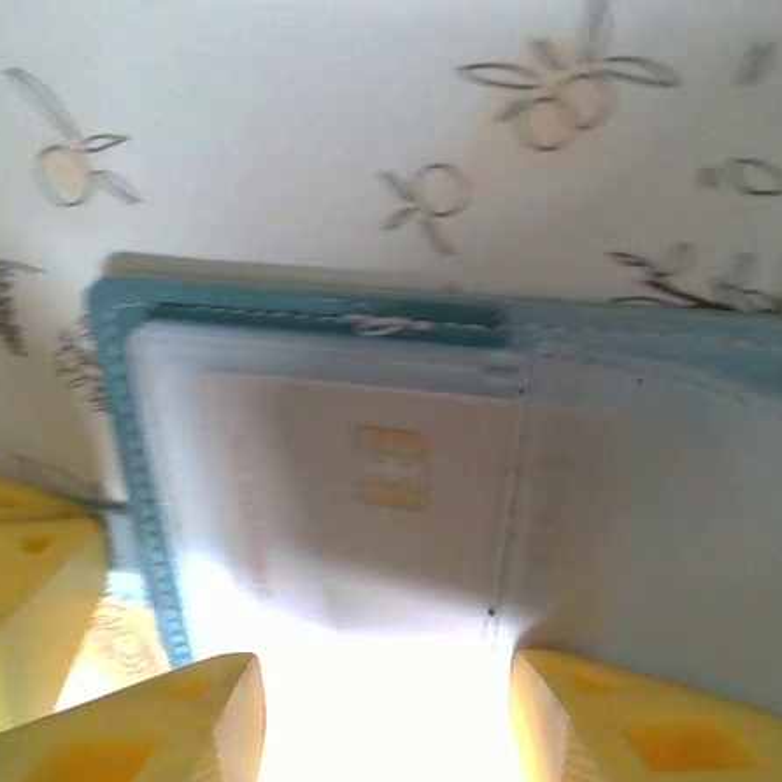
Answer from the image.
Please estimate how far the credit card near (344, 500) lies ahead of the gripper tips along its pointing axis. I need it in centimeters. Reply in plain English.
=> Counting only the direction the gripper points, the credit card near (344, 500) is ahead of the jaw tips by 0.8 cm.
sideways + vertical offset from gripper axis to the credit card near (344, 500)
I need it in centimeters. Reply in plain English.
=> The sideways and vertical offset from the gripper's axis to the credit card near (344, 500) is 0.6 cm left and 2.4 cm up.
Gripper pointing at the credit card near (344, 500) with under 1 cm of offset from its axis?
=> No
